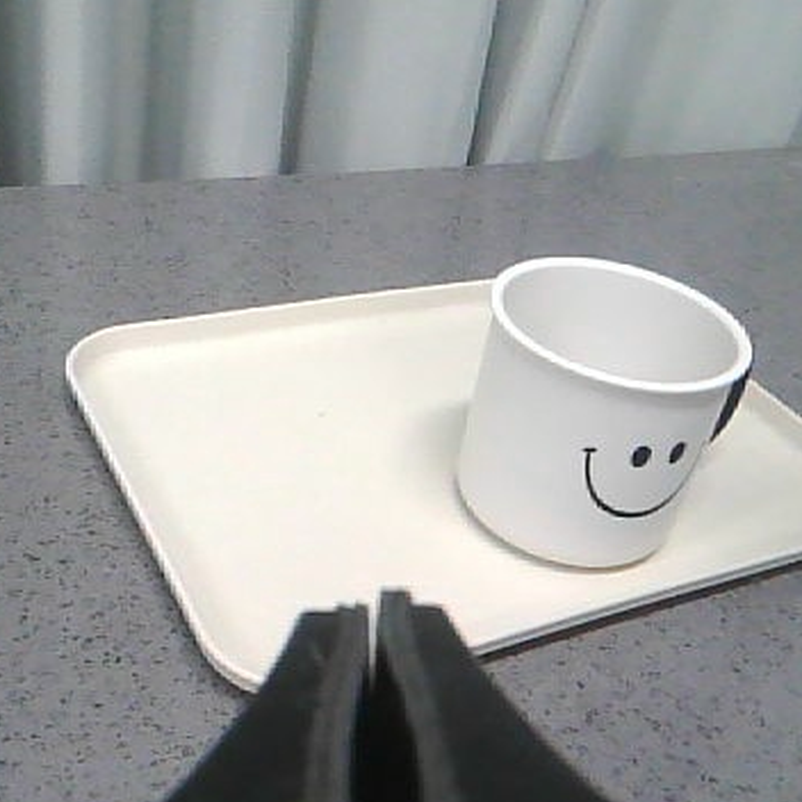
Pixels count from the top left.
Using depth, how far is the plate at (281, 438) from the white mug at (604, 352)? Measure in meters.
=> 0.135 meters
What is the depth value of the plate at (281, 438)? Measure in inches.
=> 17.9 inches
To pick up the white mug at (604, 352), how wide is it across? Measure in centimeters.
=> 8.5 centimeters
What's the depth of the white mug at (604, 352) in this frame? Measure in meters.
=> 0.447 meters
